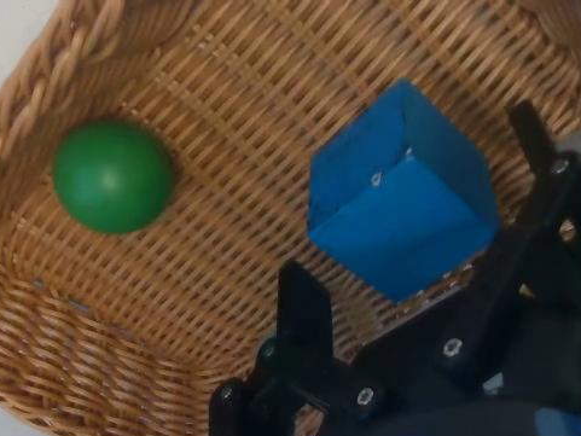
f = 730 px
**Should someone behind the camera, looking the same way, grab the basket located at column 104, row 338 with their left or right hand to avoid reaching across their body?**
left

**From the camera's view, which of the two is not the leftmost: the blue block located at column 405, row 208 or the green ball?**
the blue block

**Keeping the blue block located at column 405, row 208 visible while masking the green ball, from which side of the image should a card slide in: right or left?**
left

